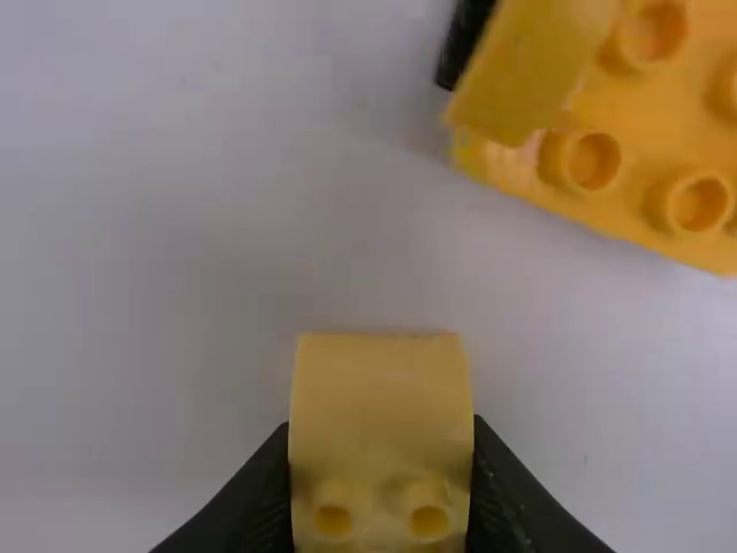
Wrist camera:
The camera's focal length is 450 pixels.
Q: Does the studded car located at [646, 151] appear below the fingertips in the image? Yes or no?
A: No.
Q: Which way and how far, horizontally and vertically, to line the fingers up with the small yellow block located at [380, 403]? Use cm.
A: 0.0 left, then 2.0 up
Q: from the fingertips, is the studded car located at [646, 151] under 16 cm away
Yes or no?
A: Yes.
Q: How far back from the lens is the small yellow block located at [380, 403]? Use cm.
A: 7.6
